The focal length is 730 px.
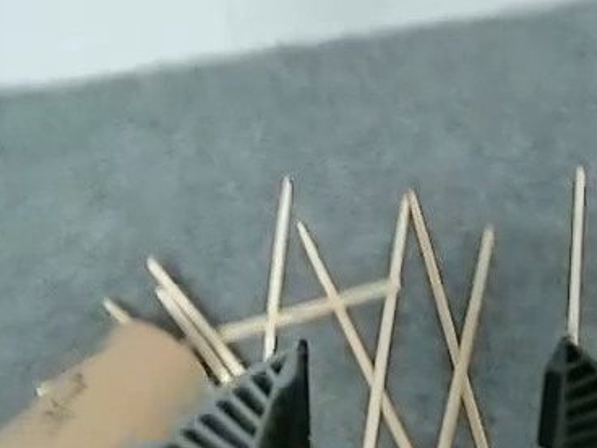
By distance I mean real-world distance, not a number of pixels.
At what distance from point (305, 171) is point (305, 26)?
110 millimetres

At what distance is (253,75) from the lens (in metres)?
0.48

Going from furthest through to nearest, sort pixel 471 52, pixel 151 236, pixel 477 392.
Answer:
pixel 471 52
pixel 151 236
pixel 477 392

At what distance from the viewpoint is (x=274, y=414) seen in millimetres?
107

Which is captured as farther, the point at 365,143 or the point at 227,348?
the point at 365,143

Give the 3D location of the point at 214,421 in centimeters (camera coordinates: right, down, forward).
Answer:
(-1.2, 2.8, 10.6)

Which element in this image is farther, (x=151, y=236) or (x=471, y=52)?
(x=471, y=52)

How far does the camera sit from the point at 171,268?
1.364ft

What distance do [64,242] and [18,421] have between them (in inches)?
5.26

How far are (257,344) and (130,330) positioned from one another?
7.1 cm

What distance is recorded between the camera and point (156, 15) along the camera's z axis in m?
0.47

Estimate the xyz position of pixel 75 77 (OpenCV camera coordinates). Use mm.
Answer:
(-142, -94, 491)

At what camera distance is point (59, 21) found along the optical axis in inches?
18.20

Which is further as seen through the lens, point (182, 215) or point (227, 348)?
point (182, 215)

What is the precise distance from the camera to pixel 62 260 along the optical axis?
421 mm

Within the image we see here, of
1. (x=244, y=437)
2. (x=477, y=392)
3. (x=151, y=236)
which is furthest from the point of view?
(x=151, y=236)

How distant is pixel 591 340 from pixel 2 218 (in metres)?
0.34

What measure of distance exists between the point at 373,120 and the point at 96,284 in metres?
0.19

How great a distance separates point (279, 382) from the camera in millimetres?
115

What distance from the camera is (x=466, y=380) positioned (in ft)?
1.23

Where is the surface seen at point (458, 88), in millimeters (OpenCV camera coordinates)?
(104, -89, 474)

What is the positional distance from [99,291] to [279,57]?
193 millimetres

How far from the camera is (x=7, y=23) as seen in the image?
18.01 inches
